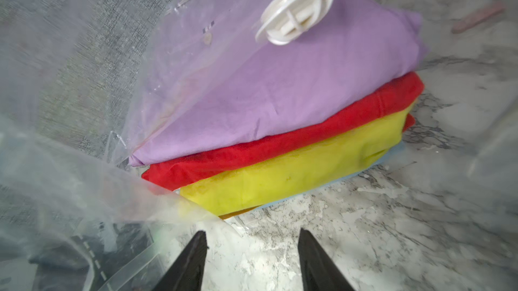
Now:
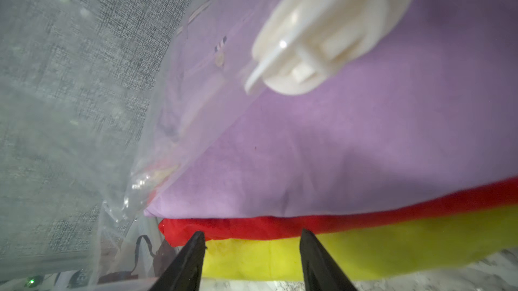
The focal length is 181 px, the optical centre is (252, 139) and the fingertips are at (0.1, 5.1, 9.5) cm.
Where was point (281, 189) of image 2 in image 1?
[255, 119]
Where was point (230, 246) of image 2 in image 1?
[210, 185]
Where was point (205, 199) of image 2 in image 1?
[195, 135]
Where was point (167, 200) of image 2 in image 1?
[158, 142]
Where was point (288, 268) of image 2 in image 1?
[255, 192]
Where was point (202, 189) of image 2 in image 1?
[192, 130]
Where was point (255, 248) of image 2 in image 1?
[230, 181]
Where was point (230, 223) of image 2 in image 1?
[212, 156]
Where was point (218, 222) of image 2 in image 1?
[203, 156]
